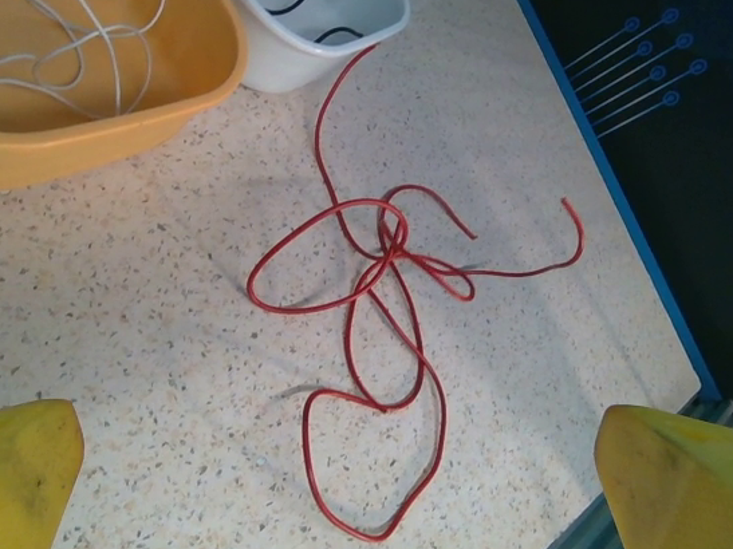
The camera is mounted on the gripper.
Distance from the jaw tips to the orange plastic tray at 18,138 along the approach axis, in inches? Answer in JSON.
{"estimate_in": 4.1}

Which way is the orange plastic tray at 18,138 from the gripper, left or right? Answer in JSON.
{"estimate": "left"}

